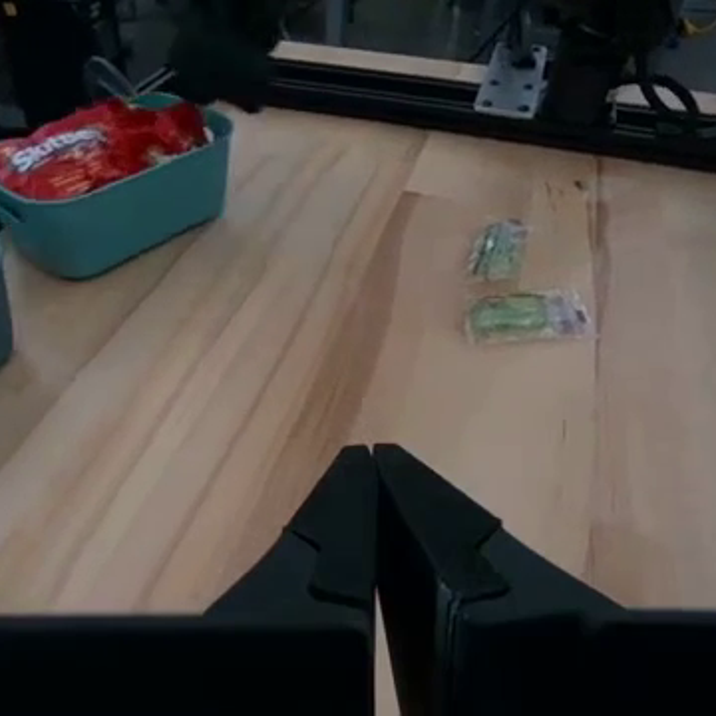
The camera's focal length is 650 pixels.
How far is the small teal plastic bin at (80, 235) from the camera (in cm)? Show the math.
True size ≈ 13.9 cm
Edges: (1, 220), (224, 178)
Size in pixels = √((224 - 1)² + (220 - 178)²) = 227 px
Depth = focal length · true size / size in pixels = 650 · 13.9 / 227 = 39.8 cm
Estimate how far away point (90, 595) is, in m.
0.247
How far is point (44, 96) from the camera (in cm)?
231.3
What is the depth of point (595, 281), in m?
0.402
